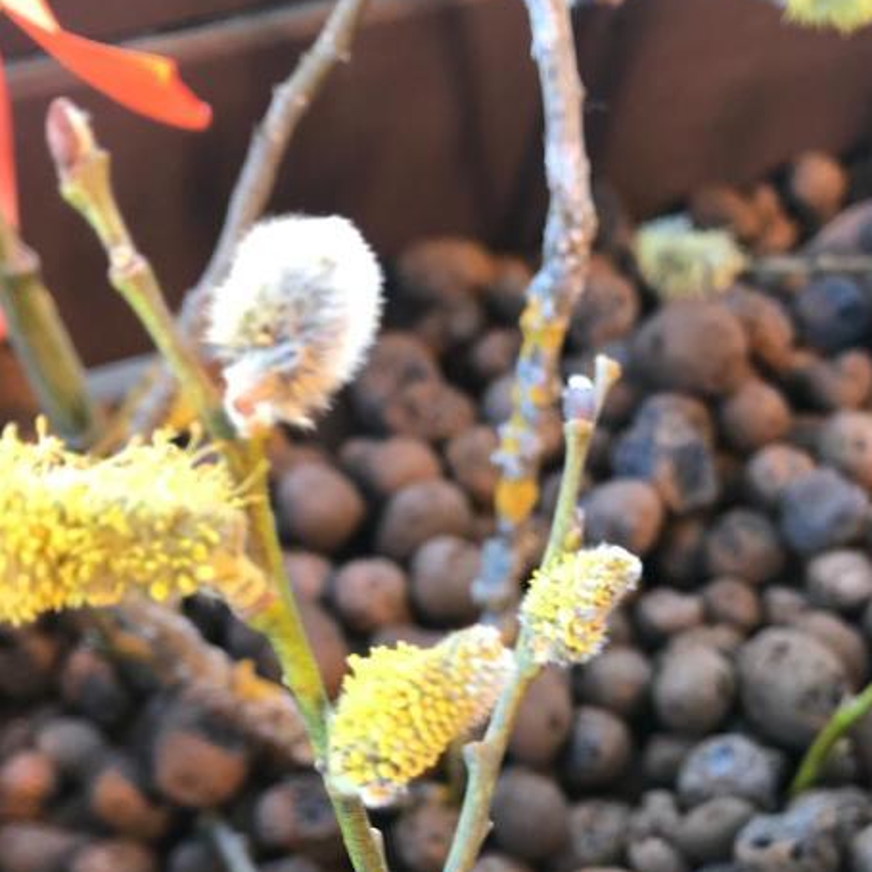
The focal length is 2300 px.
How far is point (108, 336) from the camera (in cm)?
38.8
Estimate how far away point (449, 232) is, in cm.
40.9
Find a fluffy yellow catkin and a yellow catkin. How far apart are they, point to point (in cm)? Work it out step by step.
Fluffy yellow catkin: at (294, 319), depth ≈ 18.8 cm
Yellow catkin: at (411, 710), depth ≈ 20.2 cm
Difference across the image ≈ 3.3 cm
Depth difference = 20.2 − 18.8 = 1.4 cm
Total distance = √(difference across the image² + depth difference²) = √(3.3² + 1.4²) = 3.6 cm
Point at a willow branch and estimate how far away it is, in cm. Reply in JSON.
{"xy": [261, 516], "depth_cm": 20.4}
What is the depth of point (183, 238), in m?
0.381
